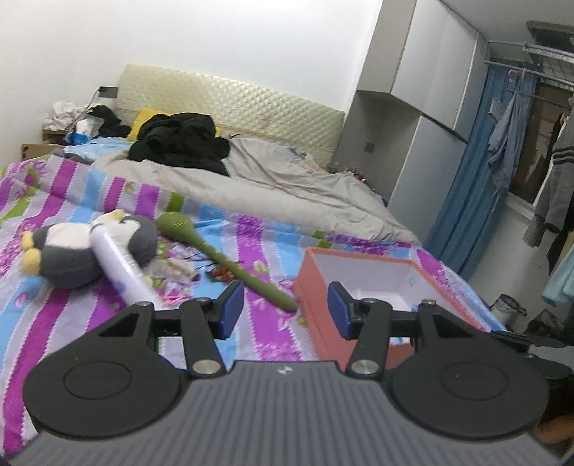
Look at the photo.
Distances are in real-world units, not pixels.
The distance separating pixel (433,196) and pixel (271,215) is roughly 2.09 m.
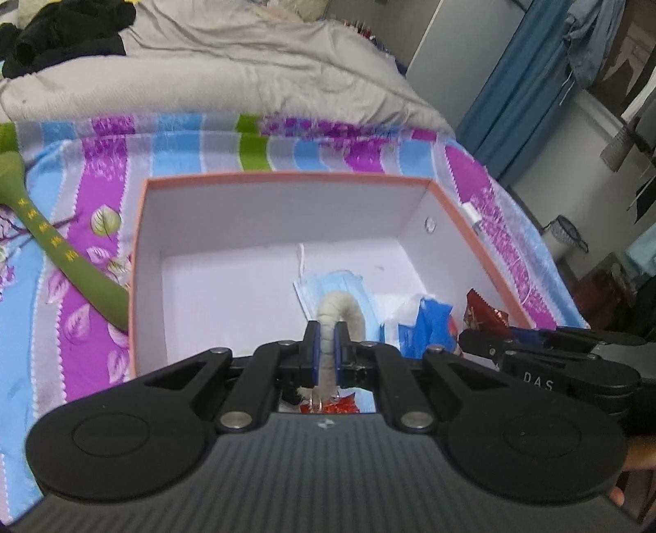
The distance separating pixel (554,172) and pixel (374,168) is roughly 1.96 m.
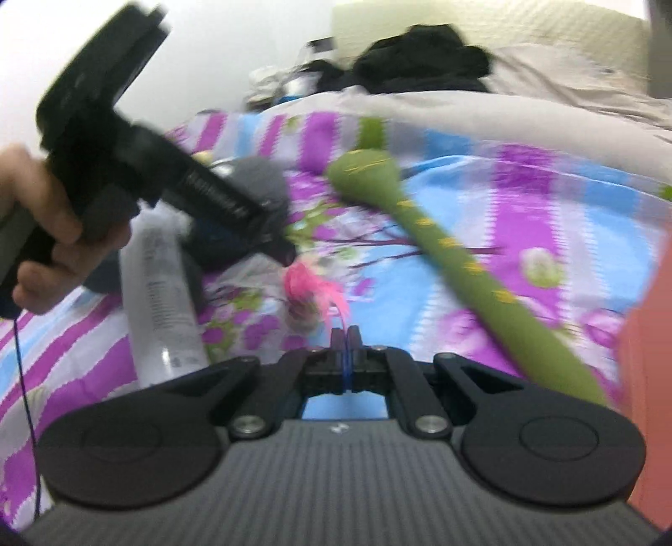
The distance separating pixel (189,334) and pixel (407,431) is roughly 0.20 m.
